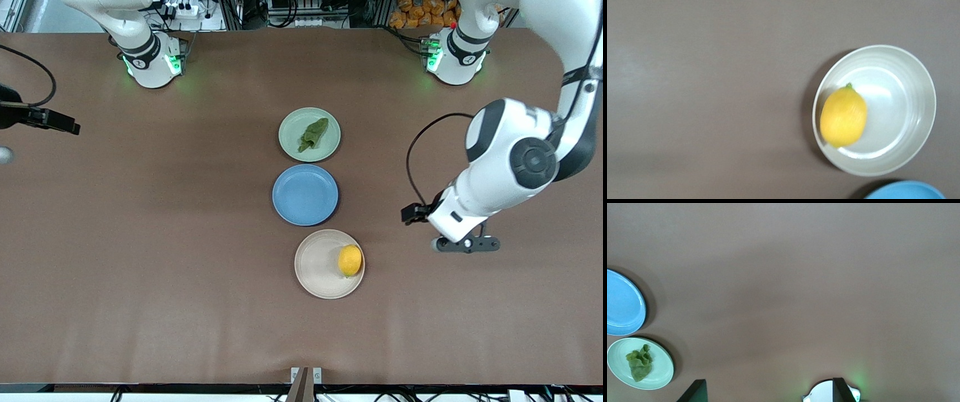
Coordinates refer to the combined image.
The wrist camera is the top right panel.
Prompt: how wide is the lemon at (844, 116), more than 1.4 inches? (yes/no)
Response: yes

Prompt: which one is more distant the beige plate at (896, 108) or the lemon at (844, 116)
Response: the beige plate

